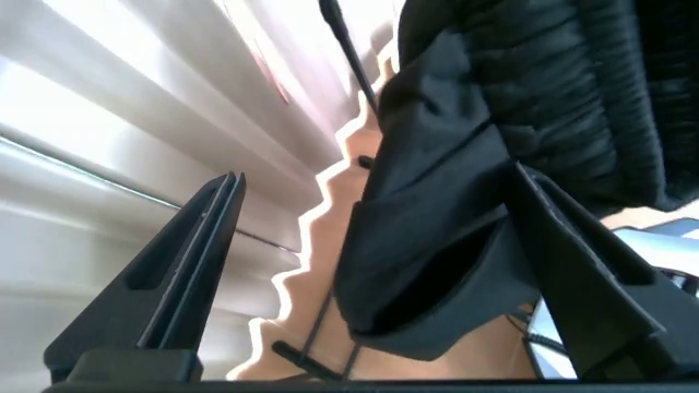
Work out how far the spot at (187, 134) is from the camera's viewpoint. Measure in millimetres. Format: JSON
Answer:
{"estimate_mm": 825}
How far does the spot at (279, 117) lie from the point of view of this shot, in millimetres? Format: JSON
Answer:
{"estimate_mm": 1102}
Looking at this photo, what's the depth of the spot at (375, 45), in millimetres? Format: JSON
Answer:
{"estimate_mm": 1413}
Is the spot at (177, 118) nearer to the camera than the spot at (239, 317), or the other way round? Format: JSON
Answer:
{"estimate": "spot at (177, 118)"}
